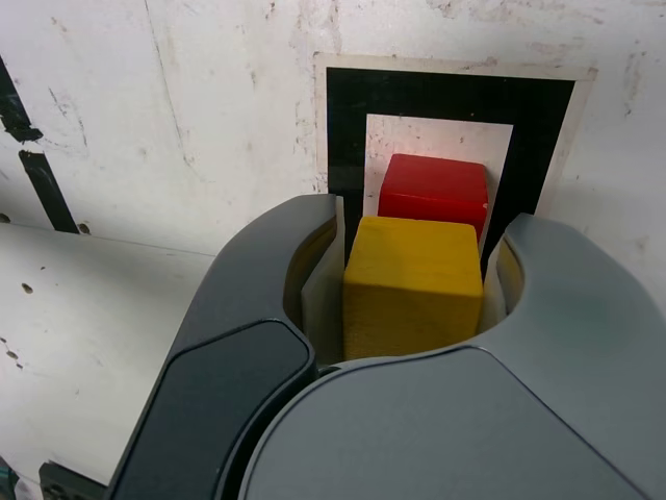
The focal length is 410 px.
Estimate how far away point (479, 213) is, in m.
0.145
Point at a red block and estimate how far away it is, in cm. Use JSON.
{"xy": [424, 188], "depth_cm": 15.4}
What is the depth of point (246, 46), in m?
0.171
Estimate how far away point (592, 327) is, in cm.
6.8
